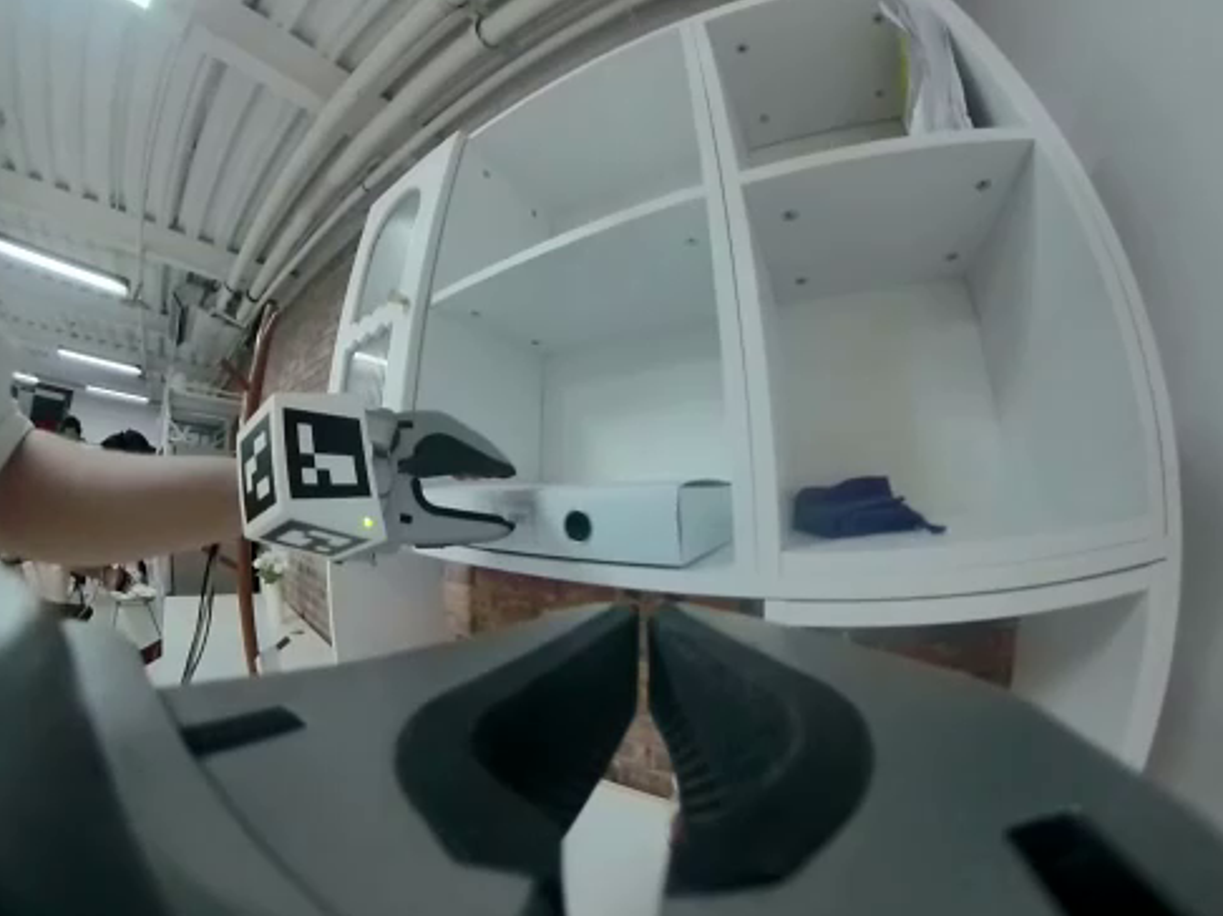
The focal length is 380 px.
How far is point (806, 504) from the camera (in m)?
0.322
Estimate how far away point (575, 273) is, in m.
0.414
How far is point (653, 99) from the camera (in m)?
0.462
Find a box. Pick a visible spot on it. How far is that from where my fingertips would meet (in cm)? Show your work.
Where the fingertips would meet: at (613, 598), depth ≈ 10.7 cm
Box: at (660, 524), depth ≈ 26.5 cm
Forward = object depth - fingertip depth = 26.5 - 10.7 = 15.8 cm
Right of the fingertips ≈ 2.4 cm
Down from the fingertips ≈ 2.2 cm
Total distance = √(forward² + right² + down²) = √(15.8² + 2.4² + 2.2²) = 16.1 cm
